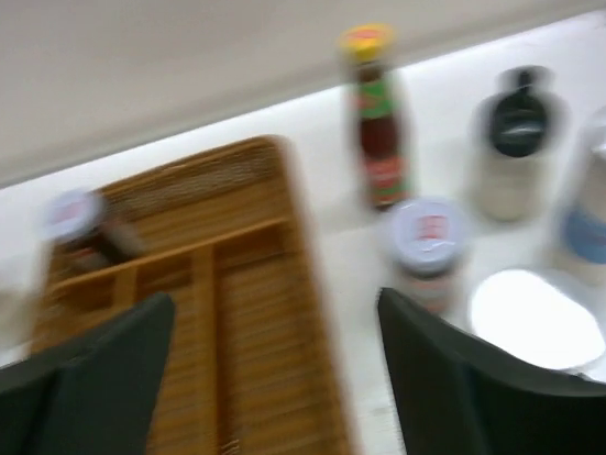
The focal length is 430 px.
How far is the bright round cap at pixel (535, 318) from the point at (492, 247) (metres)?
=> Roughly 0.08 metres
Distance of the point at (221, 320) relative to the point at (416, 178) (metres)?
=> Roughly 0.26 metres
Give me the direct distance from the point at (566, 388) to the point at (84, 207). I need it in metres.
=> Roughly 0.45 metres
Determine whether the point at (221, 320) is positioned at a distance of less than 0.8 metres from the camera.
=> Yes
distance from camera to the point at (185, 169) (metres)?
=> Roughly 0.49 metres
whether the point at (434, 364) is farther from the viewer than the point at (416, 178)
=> No
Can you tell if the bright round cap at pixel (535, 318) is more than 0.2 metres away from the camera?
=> Yes
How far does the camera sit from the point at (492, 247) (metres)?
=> Roughly 0.41 metres
